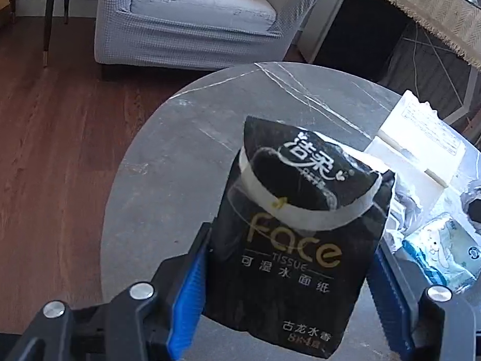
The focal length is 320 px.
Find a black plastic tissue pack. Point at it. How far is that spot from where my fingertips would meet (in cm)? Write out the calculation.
Where the fingertips would meet: pixel (288, 232), depth ≈ 13.1 cm
Black plastic tissue pack: pixel (292, 247), depth ≈ 9.7 cm
Ahead = object depth - fingertip depth = 9.7 - 13.1 = -3.4 cm
Right of the fingertips ≈ 0.1 cm
Down from the fingertips ≈ -0.4 cm
Distance = sqrt(ahead^2 + right^2 + down^2) = sqrt((-3.4)^2 + 0.1^2 + (-0.4)^2) = 3.4 cm
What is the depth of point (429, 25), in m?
1.03
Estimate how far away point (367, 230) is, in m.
0.10
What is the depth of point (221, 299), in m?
0.10
